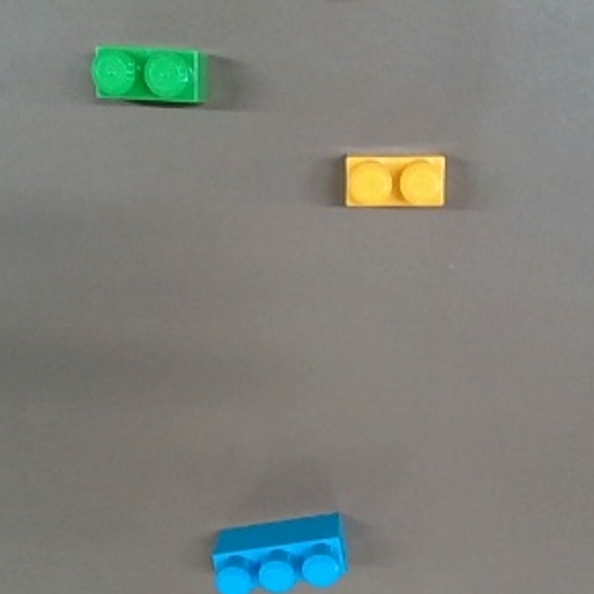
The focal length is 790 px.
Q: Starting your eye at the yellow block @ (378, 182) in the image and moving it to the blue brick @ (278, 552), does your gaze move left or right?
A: left
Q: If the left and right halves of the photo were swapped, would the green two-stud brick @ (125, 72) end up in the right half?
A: yes
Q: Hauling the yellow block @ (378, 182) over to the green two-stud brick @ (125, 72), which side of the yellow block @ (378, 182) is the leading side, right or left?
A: left
